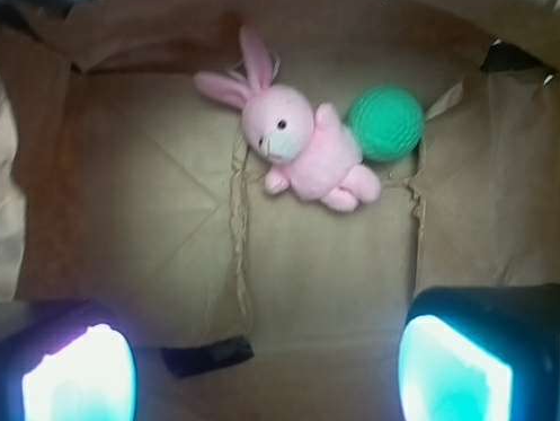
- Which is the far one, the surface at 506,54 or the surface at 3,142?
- The surface at 506,54
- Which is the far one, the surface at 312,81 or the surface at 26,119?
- The surface at 312,81
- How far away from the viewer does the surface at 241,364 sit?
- Roughly 8.1 in
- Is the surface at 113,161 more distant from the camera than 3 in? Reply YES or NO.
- YES
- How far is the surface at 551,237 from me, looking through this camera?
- Roughly 8.0 in
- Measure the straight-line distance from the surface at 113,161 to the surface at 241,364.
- Roughly 5.2 in
